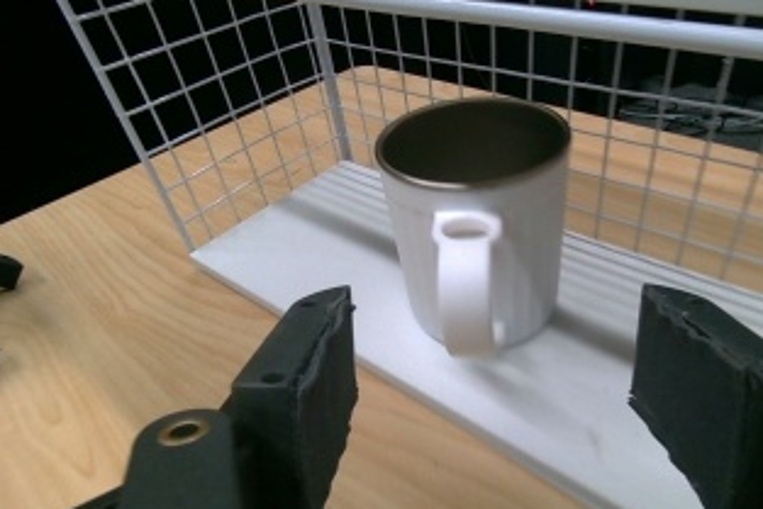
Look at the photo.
**Question:** To reach the mug, which vertical direction in the picture must the white handle travel?
**Answer:** up

**Question:** With an aperture of 10 cm, is the gripper too narrow for the mug? Reply YES or NO.
**Answer:** NO

